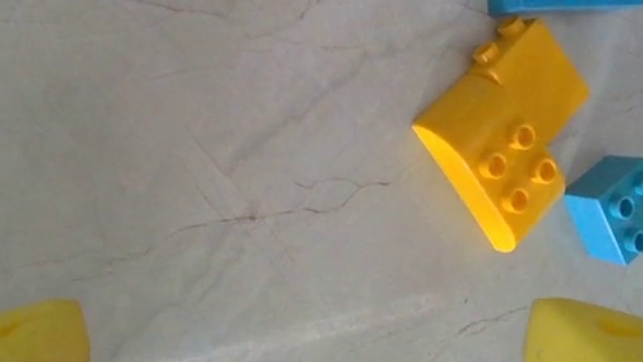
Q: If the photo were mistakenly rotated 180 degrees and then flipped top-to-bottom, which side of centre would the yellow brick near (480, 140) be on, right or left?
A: Left
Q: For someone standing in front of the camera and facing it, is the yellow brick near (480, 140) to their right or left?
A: Left
